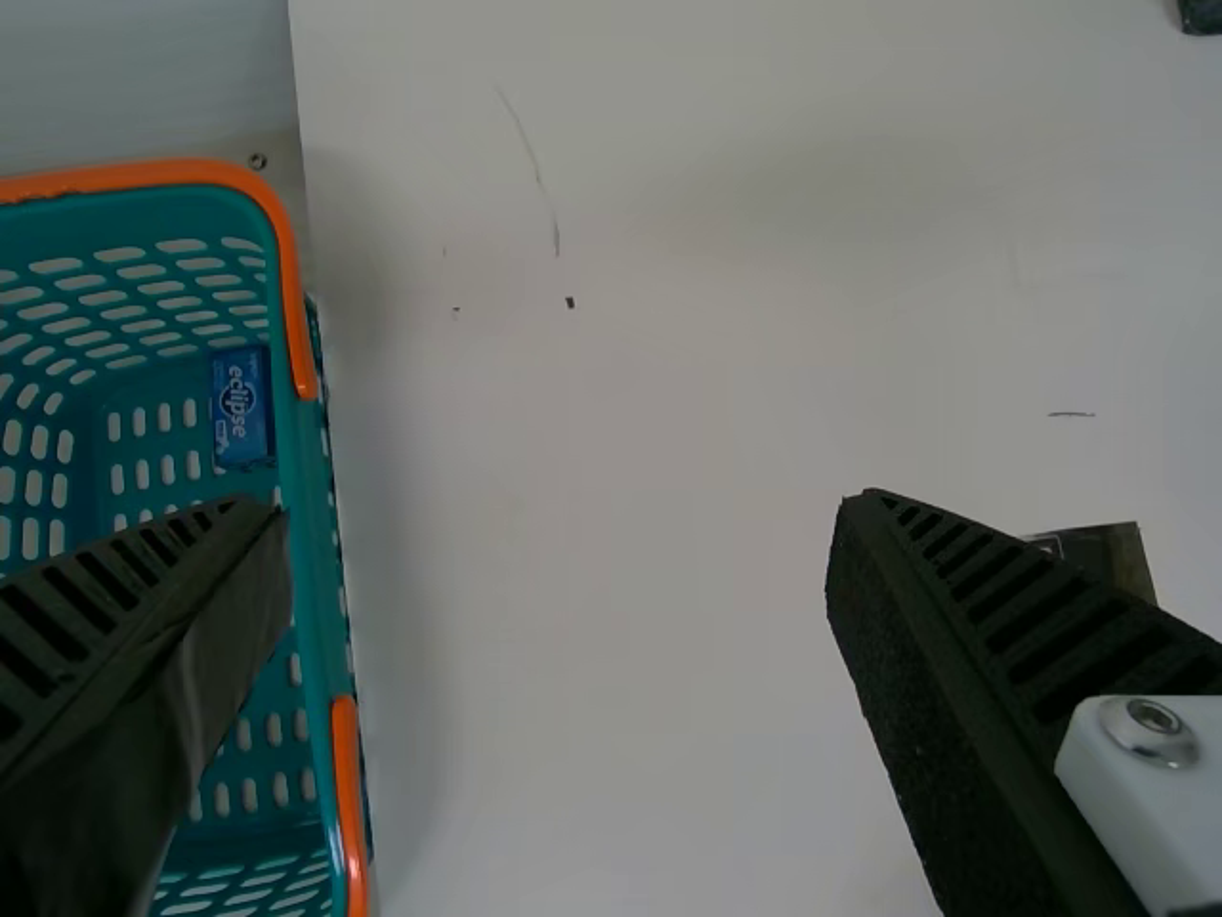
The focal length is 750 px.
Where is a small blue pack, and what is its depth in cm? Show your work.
Location: (241, 405)
Opposite edges: (239, 351), (245, 467)
Size in pixels = sqrt((245 - 239)^2 + (467 - 351)^2) = 116 px
Physical size: about 7.9 cm
Distance from the camera = focal length * physical size / size in pixels = 750 * 7.9 / 116 = 51.1 cm
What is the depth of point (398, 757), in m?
0.342
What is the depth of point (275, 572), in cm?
10.7
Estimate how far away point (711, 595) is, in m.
0.354
